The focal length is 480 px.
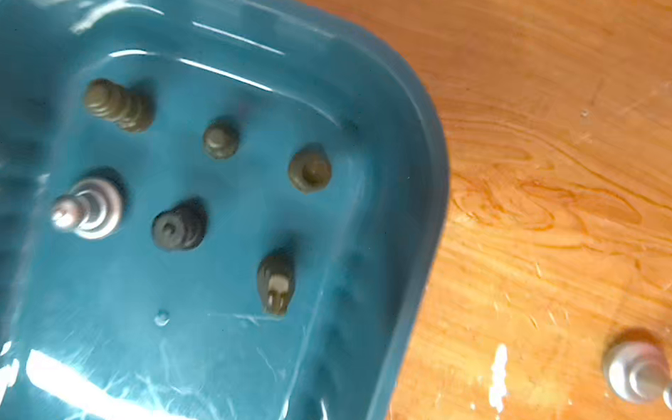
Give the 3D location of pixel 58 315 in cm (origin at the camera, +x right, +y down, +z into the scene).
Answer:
(-12.8, 4.6, 20.3)

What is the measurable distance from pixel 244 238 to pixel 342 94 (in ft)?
0.237

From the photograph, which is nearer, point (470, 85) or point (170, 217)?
point (170, 217)

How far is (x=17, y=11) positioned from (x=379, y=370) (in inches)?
6.45

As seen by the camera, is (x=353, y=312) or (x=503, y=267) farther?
(x=503, y=267)

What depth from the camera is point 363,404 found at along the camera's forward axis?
6.50 inches

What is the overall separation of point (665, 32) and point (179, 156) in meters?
0.219

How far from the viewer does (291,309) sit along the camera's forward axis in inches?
8.58

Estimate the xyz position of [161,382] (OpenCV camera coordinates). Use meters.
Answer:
(-0.081, 0.074, 0.212)

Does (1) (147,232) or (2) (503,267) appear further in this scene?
(2) (503,267)

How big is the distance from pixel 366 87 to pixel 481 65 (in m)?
0.076

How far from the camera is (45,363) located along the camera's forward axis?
20.4 cm

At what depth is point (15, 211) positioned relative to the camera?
185 millimetres

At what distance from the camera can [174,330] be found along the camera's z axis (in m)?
0.212

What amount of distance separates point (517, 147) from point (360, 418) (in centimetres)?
13.3

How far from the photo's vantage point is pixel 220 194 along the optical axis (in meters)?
0.210

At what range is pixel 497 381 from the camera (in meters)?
0.237

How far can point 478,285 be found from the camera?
0.764 ft

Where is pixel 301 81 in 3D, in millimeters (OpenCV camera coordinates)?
(-16, -51, 203)

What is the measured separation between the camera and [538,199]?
0.234 metres

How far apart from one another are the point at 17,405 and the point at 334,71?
0.200 m
